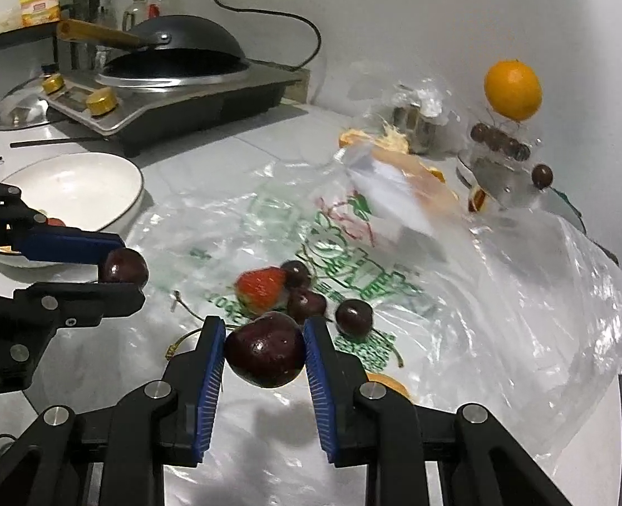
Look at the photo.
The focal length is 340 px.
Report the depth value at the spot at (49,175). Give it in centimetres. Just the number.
30.2
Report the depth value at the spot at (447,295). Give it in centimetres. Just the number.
24.2
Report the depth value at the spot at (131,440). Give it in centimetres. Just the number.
5.7
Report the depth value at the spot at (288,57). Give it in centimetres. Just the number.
66.4
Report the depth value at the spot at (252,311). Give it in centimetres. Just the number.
23.3
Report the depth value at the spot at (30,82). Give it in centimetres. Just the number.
49.7
